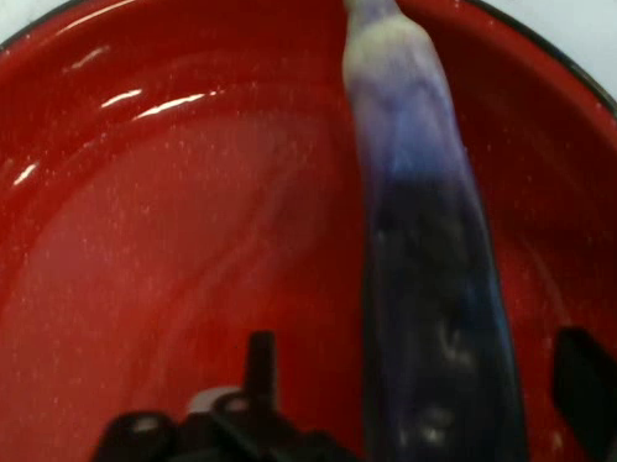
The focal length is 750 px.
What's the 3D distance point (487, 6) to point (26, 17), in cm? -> around 15.0 centimeters
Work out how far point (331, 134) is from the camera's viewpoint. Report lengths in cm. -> around 23.2 centimeters
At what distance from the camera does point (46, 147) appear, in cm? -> around 22.6 centimeters
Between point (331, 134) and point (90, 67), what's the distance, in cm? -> around 7.5 centimeters
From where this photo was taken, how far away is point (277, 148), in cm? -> around 23.3 centimeters
